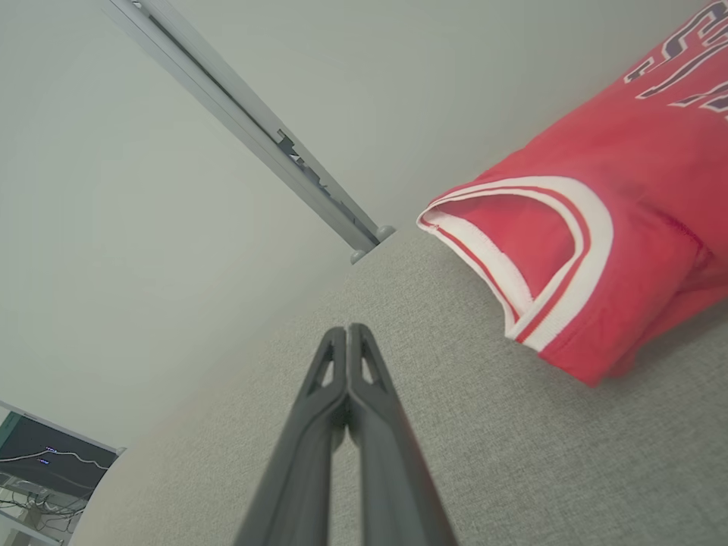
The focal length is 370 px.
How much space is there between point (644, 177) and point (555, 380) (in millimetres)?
106

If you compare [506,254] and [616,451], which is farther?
[506,254]

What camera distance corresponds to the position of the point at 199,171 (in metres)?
0.652

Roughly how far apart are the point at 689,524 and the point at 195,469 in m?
0.411

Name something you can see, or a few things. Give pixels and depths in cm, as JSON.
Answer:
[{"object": "desk", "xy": [343, 293], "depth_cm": 41.6}]

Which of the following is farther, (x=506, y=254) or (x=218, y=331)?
(x=218, y=331)

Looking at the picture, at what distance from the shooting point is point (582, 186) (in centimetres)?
20.0

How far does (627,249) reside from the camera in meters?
0.162

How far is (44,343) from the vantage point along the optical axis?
2.635ft

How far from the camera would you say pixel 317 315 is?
42.7 cm

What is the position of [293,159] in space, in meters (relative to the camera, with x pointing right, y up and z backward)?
(-0.125, 0.199, -0.668)

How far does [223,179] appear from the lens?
66.3cm

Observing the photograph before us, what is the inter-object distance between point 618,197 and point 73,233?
2.756 ft

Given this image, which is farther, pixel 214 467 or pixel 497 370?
pixel 214 467

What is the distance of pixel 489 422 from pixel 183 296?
73.1 centimetres

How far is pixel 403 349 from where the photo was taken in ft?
0.936

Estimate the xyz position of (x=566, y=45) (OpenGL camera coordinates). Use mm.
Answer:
(311, 349, -608)

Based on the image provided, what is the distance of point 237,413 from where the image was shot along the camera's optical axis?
1.297 feet
